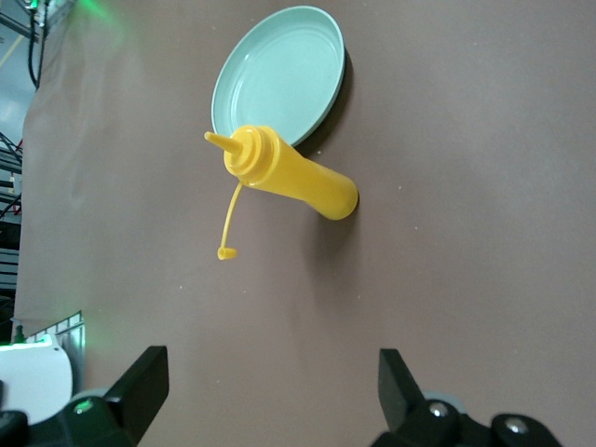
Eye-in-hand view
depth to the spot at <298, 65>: 44.2cm
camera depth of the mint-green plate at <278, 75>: 45.7cm
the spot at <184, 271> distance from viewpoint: 48.3cm
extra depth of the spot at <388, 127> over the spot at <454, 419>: 26.4cm
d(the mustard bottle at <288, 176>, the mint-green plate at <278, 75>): 23.9cm
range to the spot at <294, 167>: 27.4cm
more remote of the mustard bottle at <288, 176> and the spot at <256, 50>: the spot at <256, 50>
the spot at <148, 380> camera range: 13.1cm
